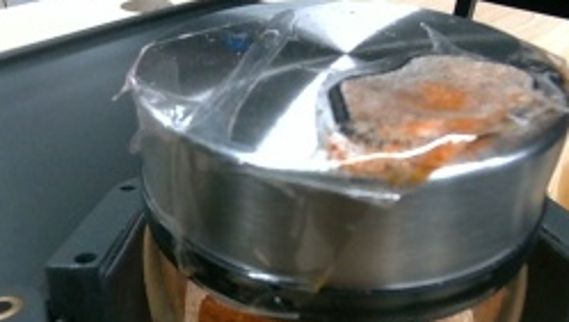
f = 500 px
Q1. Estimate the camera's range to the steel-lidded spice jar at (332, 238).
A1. 5.4 centimetres

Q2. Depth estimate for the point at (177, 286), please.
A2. 7.0 centimetres

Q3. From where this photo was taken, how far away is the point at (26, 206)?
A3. 23.7 centimetres

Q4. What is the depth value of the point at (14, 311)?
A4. 6.4 centimetres

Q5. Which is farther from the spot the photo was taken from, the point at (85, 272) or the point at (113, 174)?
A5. The point at (113, 174)

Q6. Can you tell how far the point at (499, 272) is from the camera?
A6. 6.5 centimetres

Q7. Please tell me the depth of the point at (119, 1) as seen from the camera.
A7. 55.4 centimetres

